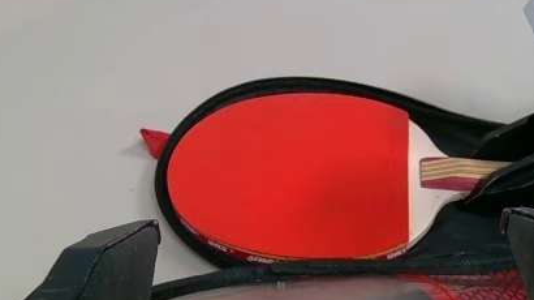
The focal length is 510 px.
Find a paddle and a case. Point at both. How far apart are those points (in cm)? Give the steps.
Paddle: pixel (291, 178), depth ≈ 29.8 cm
Case: pixel (474, 137), depth ≈ 32.5 cm
Gap in the image plane ≈ 12.1 cm
Depth gap = 32.5 − 29.8 = 2.7 cm
Straight-line distance = √(gap in the image plane² + depth gap²) = √(12.1² + 2.7²) = 12.4 cm
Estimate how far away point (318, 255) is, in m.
0.26
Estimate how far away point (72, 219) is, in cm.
28.5
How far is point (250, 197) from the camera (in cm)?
28.7
